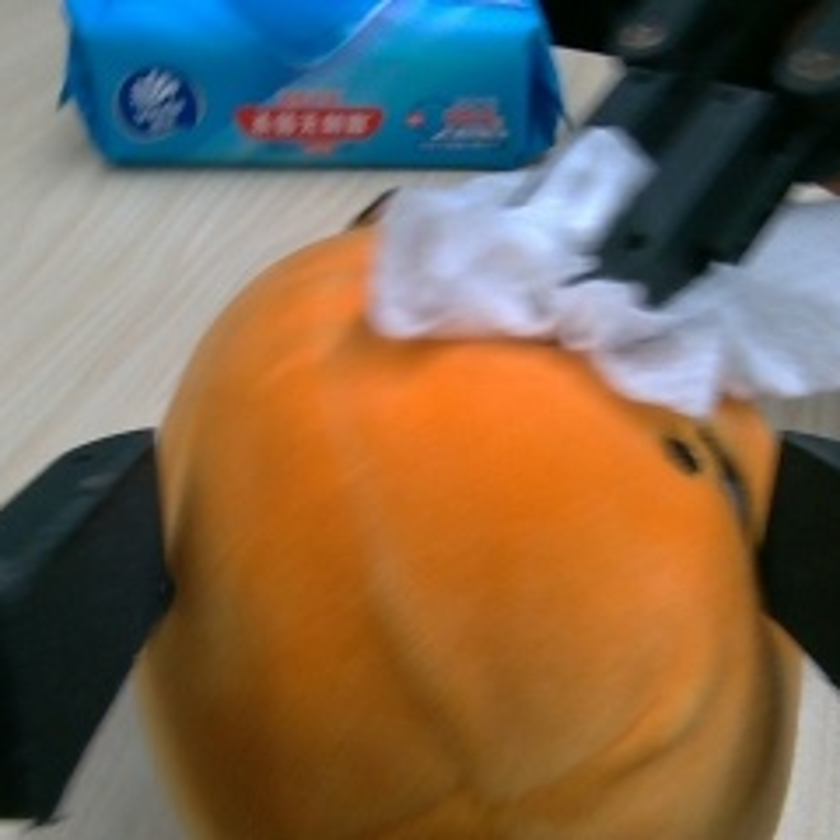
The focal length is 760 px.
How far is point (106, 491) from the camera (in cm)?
7.6
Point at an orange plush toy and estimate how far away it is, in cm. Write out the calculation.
Location: (470, 656)
Endpoints: (169, 533), (761, 533)
Size in pixels = 761 - 169 = 592 px
Actual size: about 7.2 cm
Depth = focal length * actual size / size in pixels = 760 * 7.2 / 592 = 9.2 cm
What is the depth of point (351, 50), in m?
0.297
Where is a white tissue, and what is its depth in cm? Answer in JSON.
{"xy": [775, 330], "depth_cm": 11.8}
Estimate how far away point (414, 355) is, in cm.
10.0
